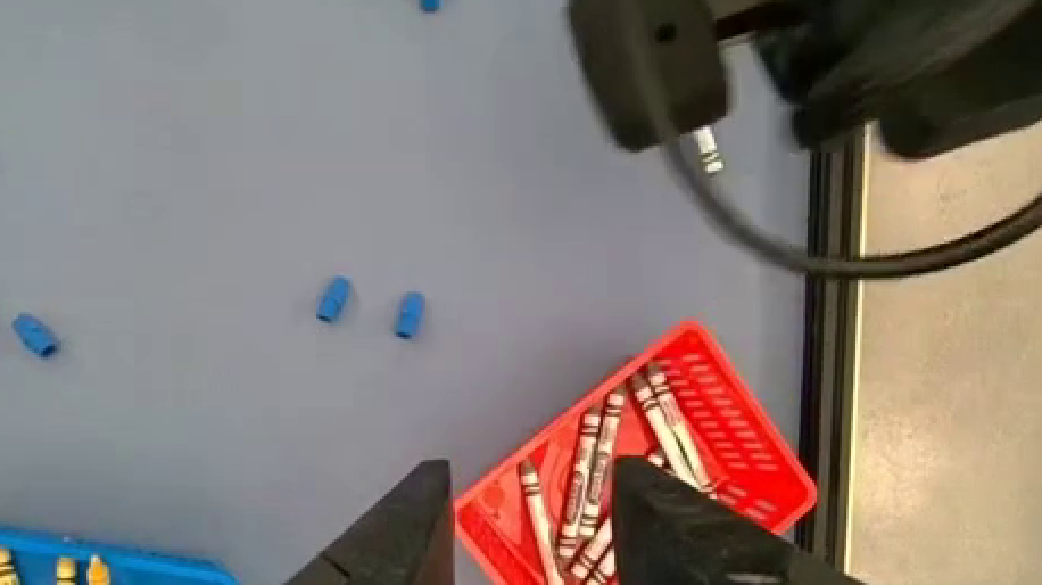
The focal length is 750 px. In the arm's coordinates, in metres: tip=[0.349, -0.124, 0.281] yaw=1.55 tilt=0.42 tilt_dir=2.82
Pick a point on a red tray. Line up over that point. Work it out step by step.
Red tray: at (754, 456)
Where the gripper would land: (411, 433)
Gap right in the image ~ 0.174 m
Gap up in the image ~ -0.011 m
Image right, in the arm's axes = (cos(yaw), sin(yaw)) = (cos(1.55), sin(1.55)) = (0.021, 1.000)
Image up, in the arm's axes = (-sin(yaw), cos(yaw)) = (-1.000, 0.021)
Move = gap right * image right + gap up * image up = 0.174 * (0.021, 1.000) + (-0.011) * (-1.000, 0.021) = (0.015, 0.174) m
Goal = tip + move = (0.349, -0.124) + (0.015, 0.174) = (0.364, 0.050) m
Distance to move = sqrt(0.015**2 + 0.174**2) = 0.175 m
Lined up before the move (within 0.02 m)? 0.175 >= 0.02, so no
